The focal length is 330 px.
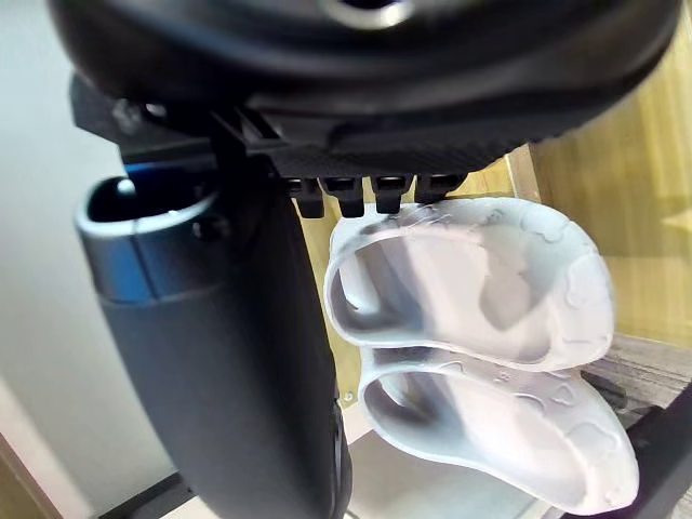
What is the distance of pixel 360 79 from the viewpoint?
4.5 centimetres

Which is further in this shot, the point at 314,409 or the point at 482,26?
the point at 314,409

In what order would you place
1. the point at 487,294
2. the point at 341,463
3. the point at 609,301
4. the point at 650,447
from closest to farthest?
the point at 341,463 < the point at 609,301 < the point at 487,294 < the point at 650,447

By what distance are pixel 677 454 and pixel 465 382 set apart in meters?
0.107

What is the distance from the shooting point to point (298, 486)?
0.072 m

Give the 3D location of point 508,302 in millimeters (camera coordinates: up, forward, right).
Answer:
(-15, 127, 61)

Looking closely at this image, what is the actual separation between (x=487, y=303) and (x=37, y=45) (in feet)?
1.162

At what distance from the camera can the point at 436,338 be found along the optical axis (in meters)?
0.156

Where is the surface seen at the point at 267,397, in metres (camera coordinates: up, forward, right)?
(-0.025, 0.061, -0.016)

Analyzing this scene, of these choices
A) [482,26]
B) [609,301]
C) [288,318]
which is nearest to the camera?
[482,26]

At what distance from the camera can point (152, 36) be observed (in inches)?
1.62

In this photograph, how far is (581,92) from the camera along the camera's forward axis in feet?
0.150

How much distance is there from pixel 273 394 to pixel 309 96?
5.2 cm

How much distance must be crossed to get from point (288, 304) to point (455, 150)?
0.139ft

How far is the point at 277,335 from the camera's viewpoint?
60 mm

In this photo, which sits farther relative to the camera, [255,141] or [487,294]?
[487,294]

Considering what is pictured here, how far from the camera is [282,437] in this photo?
66 mm

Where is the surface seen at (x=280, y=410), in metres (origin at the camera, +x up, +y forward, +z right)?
(-0.029, 0.064, -0.014)

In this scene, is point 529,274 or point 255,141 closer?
point 255,141

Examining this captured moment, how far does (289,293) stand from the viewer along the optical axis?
0.208 ft

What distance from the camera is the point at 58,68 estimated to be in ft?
0.796

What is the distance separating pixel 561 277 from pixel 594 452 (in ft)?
0.243
